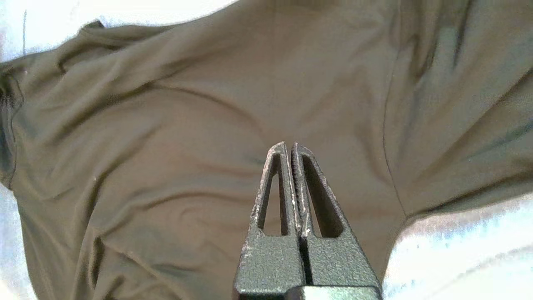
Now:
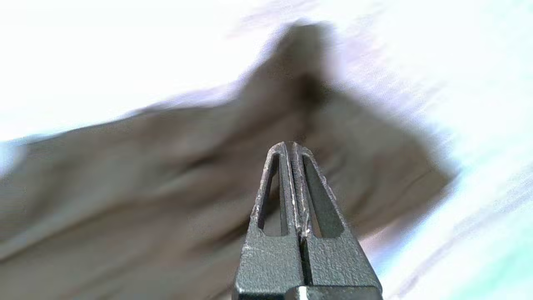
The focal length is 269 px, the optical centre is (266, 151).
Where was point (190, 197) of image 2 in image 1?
[436, 120]
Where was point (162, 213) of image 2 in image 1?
[397, 127]
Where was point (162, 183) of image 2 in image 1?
[411, 95]
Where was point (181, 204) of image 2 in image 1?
[423, 125]
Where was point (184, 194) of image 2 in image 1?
[431, 115]
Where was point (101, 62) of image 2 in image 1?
out of view
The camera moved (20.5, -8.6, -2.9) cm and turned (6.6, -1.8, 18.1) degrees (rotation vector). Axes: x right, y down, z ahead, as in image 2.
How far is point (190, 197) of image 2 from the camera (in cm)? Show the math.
Same point in image 1: (436, 120)
Lens distortion: small
Corrected for the turn = (436, 120) rotated by (-6.6, 1.8, -18.1) degrees = (431, 98)
Shift in x = 431 - 190 = 241 px
Pixels from centre = 431 - 266 = 165 px
Depth = (focal length × move right - pixels from centre × move ahead) / shift = (269 × 20.5 - 165 × (-2.9)) / 241 = (5514.5 - (-478.5)) / 241 = 5993 / 241 = 24.9 cm
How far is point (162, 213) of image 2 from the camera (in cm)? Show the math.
Same point in image 1: (397, 127)
Lens distortion: small
Corrected for the turn = (397, 127) rotated by (-6.6, 1.8, -18.1) degrees = (397, 116)
Shift in x = 397 - 162 = 235 px
Pixels from centre = 397 - 266 = 131 px
Depth = (focal length × move right - pixels from centre × move ahead) / shift = (269 × 20.5 - 131 × (-2.9)) / 235 = (5514.5 - (-379.9)) / 235 = 5894.4 / 235 = 25.1 cm
